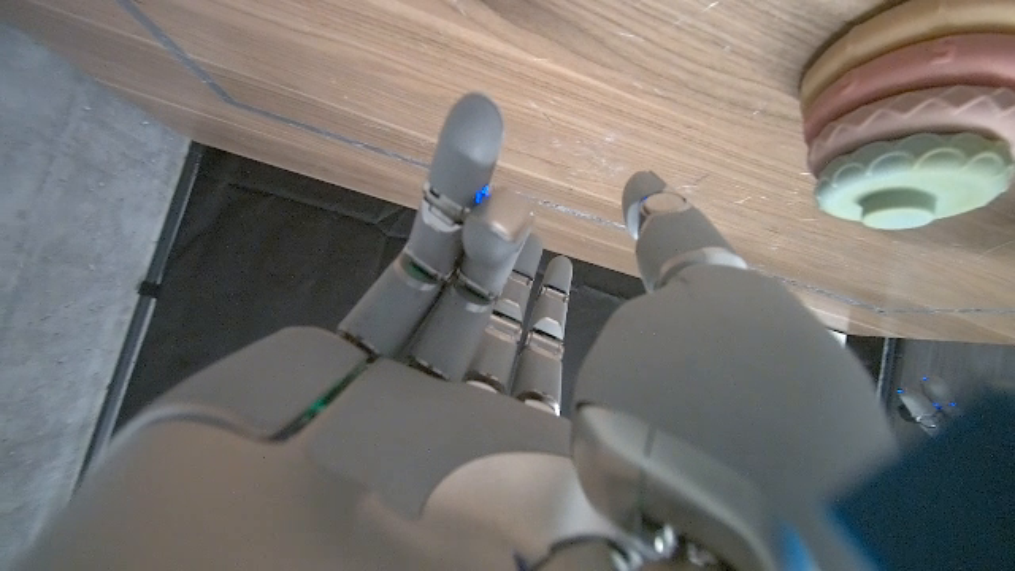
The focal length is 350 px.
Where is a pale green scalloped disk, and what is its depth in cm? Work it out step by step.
Location: (917, 180)
Edge pixels: (906, 138), (923, 223)
Span in pixels = √((923 − 906)² + (223 − 138)²) = 87 px
Actual span ≈ 4.0 cm
Distance = focal length × actual span / span in pixels = 350 × 4.0 / 87 = 16.1 cm
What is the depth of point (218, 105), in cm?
46.4
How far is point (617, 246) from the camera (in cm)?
61.9
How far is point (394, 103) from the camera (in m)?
0.353
